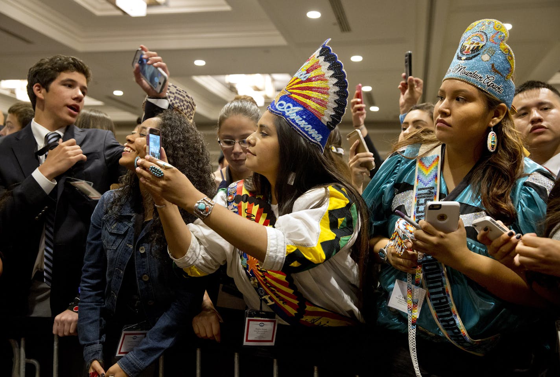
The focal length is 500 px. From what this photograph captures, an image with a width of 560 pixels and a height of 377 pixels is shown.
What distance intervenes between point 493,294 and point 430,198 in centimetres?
35

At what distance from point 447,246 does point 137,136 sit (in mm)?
1333

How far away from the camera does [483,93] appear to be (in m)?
1.60

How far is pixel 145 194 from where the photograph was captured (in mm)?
2127

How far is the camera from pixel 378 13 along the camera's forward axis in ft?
20.5

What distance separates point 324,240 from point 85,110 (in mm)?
3102

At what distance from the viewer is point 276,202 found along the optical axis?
1.86 metres

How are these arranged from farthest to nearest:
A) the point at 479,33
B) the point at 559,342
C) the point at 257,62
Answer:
the point at 257,62
the point at 479,33
the point at 559,342

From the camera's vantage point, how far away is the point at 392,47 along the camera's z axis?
293 inches

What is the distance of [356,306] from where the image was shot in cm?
177

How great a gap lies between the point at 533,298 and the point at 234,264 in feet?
3.18

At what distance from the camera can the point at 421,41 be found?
712 centimetres

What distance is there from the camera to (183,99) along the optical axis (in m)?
2.86

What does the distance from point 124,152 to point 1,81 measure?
1074cm

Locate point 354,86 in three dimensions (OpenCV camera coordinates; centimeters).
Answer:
(145, -198, 976)

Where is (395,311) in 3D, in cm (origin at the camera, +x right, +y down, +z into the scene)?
(39, 41, 169)

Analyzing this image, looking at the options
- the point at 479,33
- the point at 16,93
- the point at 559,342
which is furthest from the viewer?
the point at 16,93

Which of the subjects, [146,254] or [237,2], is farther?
[237,2]

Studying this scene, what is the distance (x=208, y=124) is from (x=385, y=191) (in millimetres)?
12310

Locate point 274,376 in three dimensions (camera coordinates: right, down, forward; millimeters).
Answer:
(-19, 686, 1839)

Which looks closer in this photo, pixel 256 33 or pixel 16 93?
pixel 256 33

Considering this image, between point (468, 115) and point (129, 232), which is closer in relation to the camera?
point (468, 115)

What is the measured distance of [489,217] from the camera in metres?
1.32
